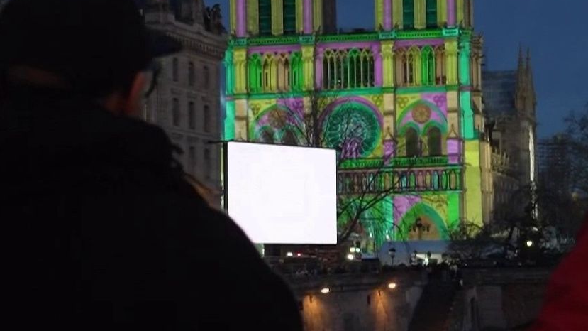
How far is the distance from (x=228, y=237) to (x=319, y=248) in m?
56.4

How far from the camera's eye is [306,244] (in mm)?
53453

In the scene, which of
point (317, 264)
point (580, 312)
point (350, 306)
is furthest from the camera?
point (317, 264)

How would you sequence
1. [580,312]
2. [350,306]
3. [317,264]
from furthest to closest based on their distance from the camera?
[317,264] > [350,306] > [580,312]

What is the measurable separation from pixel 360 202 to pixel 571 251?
65.5 m

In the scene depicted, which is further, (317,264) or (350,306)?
(317,264)

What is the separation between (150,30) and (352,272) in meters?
53.2

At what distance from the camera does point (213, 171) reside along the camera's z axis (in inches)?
3041

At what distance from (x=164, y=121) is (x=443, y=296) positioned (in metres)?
16.9

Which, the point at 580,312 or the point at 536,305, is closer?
the point at 580,312

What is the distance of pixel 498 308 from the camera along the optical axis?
64060 millimetres

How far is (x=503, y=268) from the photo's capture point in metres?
69.1

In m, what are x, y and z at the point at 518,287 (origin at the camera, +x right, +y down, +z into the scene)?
(7.77, 4.21, 64.96)

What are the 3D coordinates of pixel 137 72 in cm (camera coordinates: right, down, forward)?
(-28, -16, 331)

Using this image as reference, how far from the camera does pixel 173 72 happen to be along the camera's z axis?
240 ft

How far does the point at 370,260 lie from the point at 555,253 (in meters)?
7.56

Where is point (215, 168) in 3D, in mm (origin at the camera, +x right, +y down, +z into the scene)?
(-3215, 129, 76933)

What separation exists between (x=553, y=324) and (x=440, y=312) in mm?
55609

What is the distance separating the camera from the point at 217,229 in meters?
2.96

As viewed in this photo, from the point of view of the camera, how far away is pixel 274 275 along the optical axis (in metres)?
2.99

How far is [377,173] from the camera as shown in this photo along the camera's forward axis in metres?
77.6

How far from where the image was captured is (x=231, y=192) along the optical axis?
4999 centimetres
